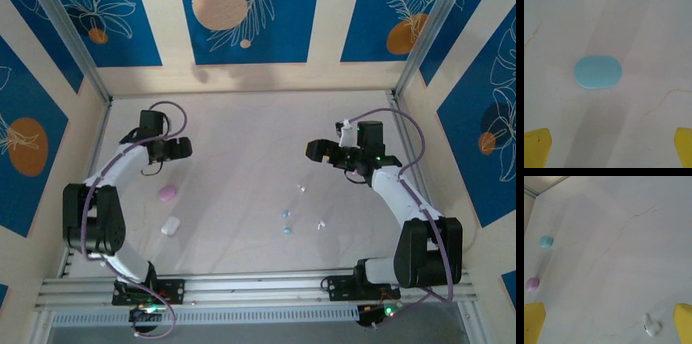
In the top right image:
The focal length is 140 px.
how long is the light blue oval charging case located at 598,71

Probably 5.8 centimetres.

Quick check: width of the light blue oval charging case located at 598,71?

Approximately 4.0 centimetres.

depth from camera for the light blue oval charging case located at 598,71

Roughly 16.8 centimetres from the viewpoint.

